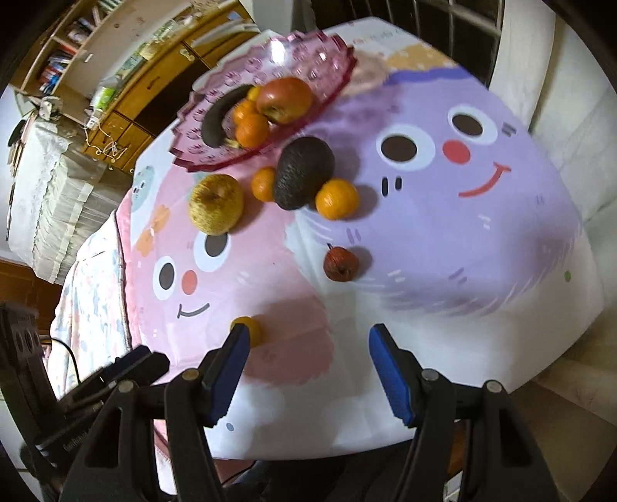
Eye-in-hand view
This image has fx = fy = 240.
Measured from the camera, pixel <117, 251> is 587mm away.
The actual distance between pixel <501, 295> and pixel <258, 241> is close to 262mm.
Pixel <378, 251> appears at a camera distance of 214mm.
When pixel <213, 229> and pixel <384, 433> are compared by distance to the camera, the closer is pixel <384, 433>.
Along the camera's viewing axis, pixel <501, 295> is 166mm out.
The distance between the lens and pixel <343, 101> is 255mm.
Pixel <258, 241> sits 261mm from the camera.
